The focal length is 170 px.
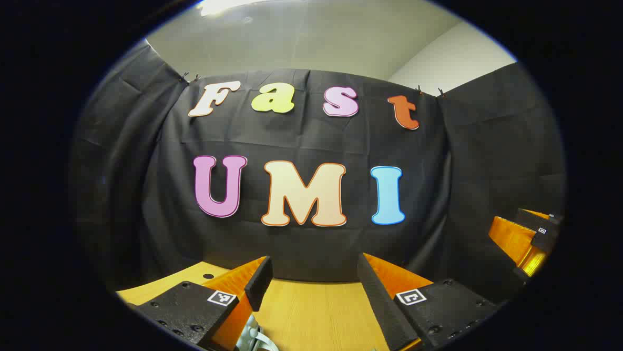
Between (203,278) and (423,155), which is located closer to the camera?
(203,278)

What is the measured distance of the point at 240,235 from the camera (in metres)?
0.645

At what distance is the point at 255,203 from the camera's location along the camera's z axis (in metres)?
0.654

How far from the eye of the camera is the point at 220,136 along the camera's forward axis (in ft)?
2.237

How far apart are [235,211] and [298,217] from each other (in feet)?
0.890

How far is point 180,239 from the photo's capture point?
0.633 metres

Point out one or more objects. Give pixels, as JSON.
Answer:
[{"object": "wooden table", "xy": [316, 317]}]

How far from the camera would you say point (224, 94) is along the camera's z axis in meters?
0.701

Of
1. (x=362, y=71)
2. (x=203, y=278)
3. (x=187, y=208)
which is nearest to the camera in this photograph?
(x=203, y=278)

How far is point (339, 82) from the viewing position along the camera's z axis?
73.1 centimetres

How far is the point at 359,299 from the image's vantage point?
47.7 centimetres

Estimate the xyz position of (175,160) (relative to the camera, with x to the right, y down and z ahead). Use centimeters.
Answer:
(-70.7, -10.1, 65.9)

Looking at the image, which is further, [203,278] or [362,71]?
[362,71]

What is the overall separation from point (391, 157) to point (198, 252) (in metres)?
1.090

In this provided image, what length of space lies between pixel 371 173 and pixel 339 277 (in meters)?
0.567

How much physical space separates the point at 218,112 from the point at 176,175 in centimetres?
41.7

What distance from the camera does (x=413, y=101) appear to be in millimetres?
736

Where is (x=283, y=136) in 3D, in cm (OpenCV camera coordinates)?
(-12.0, -18.7, 68.6)
